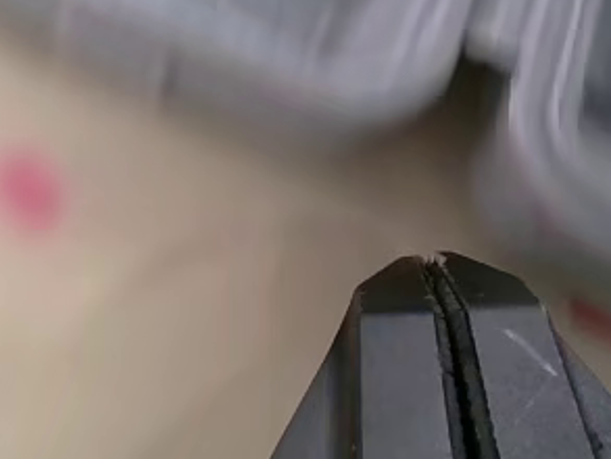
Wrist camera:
Pixel [476, 274] has a depth from the camera of 92 mm.
distance from pixel [351, 201] to pixel [476, 274] is roughly 17 mm
Pixel [541, 378] lies at a distance from pixel [599, 311] of about 37 mm.
The range from the camera to pixel [599, 311] is 103 mm.
